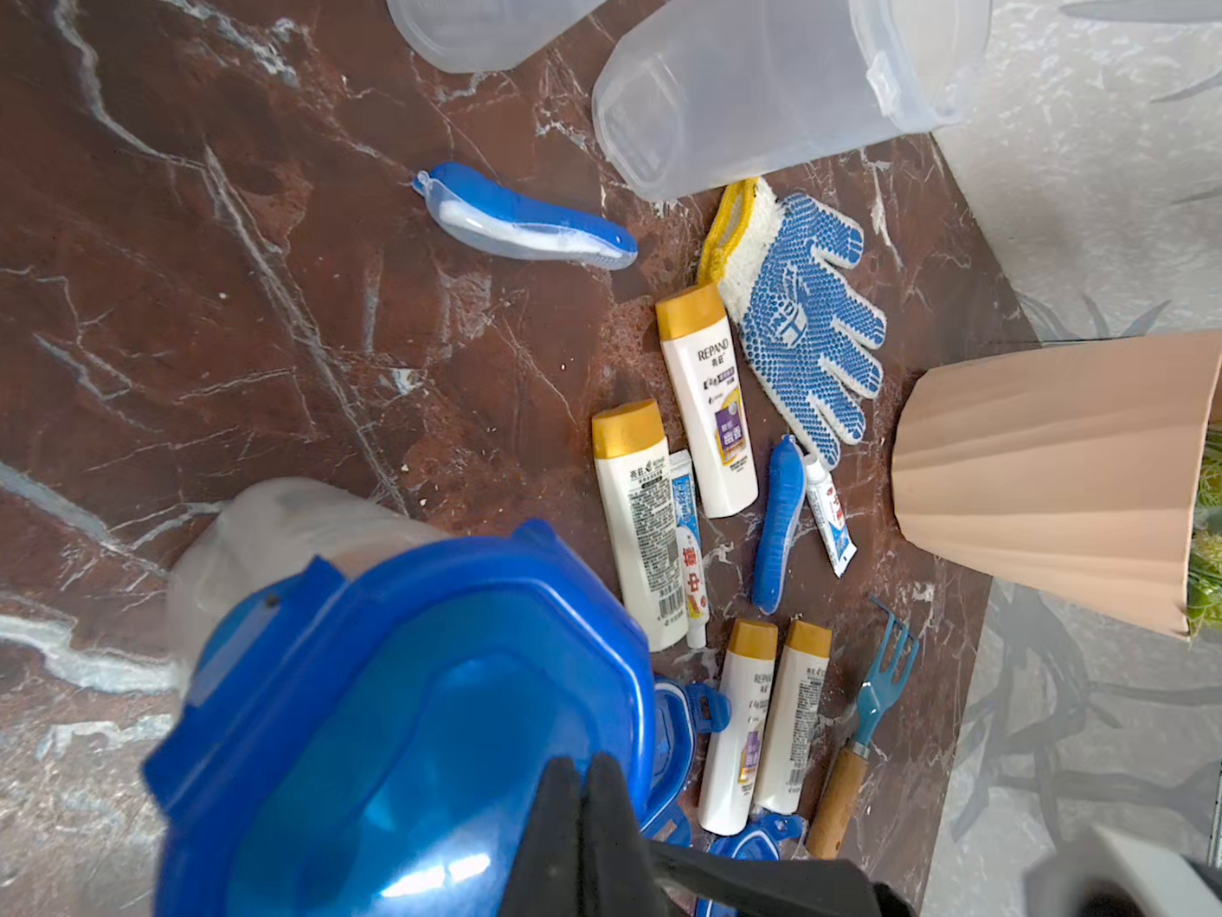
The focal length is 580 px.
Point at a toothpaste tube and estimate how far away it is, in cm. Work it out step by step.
Pixel: (697, 564)
Edge pixels: (679, 451), (699, 648)
Apparent size = √((699 − 679)² + (648 − 451)²) = 198 px
Actual size ≈ 10.8 cm
Depth = focal length × actual size ÷ apparent size = 580 × 10.8 ÷ 198 = 31.6 cm
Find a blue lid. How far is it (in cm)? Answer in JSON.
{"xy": [369, 856], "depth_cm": 9.1}
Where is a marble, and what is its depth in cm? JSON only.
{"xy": [114, 290], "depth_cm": 17.4}
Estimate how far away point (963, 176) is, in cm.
54.7
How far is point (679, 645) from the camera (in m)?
0.350
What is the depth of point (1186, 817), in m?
0.573
